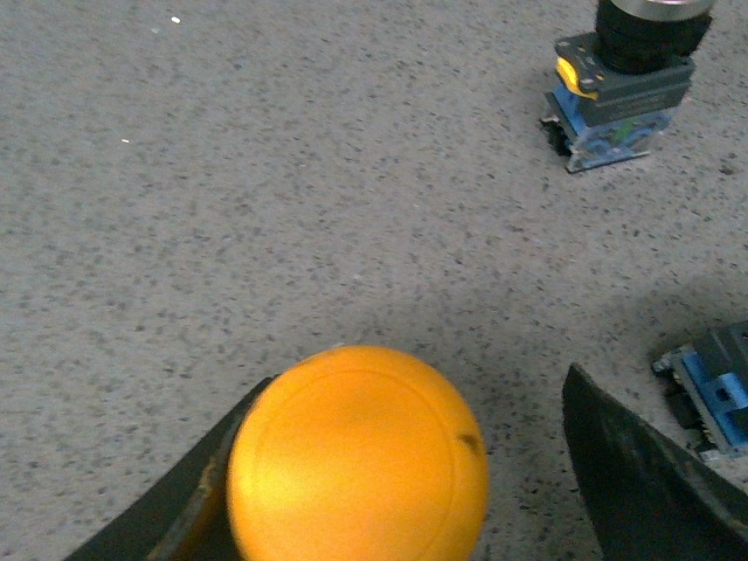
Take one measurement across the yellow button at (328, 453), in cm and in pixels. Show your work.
True span ≈ 3.8 cm
Edge pixels: (231, 453), (485, 453)
Span in pixels = 485 - 231 = 254 px
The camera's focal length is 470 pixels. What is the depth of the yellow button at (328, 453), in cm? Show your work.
Depth = focal length * true span / span in pixels = 470 * 3.8 / 254 = 7.0 cm
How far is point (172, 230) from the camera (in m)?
0.183
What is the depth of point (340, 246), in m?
0.173
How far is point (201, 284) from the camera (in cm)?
17.0
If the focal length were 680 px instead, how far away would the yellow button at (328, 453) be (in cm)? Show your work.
Depth = focal length * true span / span in pixels = 680 * 3.8 / 254 = 10.2 cm
